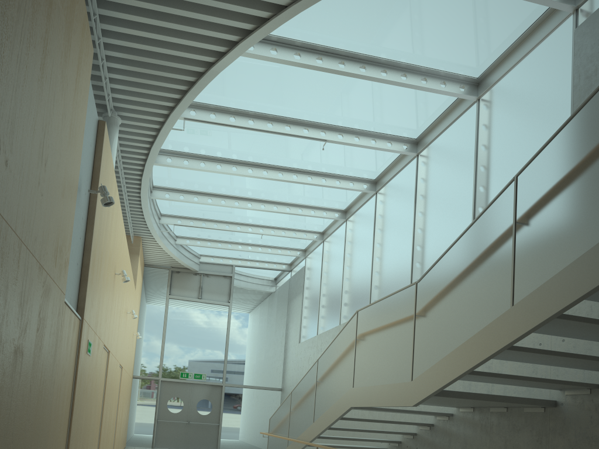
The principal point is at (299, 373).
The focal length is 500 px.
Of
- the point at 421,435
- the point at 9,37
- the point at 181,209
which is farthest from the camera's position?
the point at 181,209

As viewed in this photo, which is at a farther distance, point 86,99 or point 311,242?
point 311,242

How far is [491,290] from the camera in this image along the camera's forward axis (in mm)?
3822

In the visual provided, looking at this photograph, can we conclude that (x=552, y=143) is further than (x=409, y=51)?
No

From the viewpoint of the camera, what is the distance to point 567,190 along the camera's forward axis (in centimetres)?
317

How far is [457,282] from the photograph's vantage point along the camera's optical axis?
14.0 feet

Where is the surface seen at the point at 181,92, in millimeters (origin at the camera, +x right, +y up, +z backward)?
(-1557, 3698, -6534)

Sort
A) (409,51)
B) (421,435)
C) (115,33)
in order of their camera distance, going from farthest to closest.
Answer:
(421,435) → (409,51) → (115,33)

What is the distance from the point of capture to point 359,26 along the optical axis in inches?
234

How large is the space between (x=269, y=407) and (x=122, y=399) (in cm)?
574

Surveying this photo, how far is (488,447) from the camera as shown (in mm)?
6056

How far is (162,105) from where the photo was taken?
6.88m

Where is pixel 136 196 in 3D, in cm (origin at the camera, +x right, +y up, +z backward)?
(-332, 360, -1009)

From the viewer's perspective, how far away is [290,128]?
26.5 feet

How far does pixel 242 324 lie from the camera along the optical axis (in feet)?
53.4

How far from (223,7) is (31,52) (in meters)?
3.33

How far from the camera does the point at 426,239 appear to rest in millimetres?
8104

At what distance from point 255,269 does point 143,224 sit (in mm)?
5248

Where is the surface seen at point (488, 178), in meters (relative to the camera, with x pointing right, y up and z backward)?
(2.52, 2.61, -6.64)

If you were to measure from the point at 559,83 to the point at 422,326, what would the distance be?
3.34 metres

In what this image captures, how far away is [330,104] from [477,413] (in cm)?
509

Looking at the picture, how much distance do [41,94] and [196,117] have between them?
5434mm

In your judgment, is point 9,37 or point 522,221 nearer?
point 9,37
